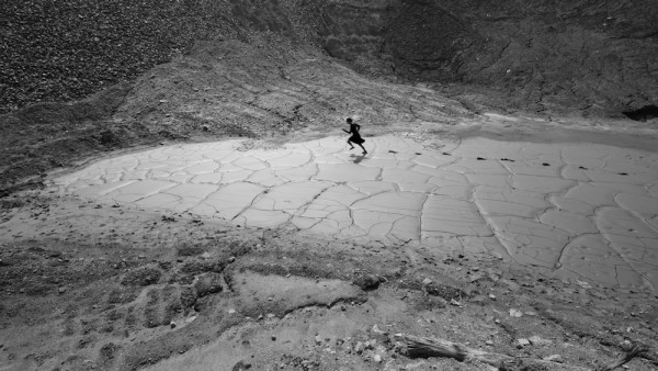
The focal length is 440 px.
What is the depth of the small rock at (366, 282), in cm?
433.2
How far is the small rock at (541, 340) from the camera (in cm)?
352.6
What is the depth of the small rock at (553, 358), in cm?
329.1
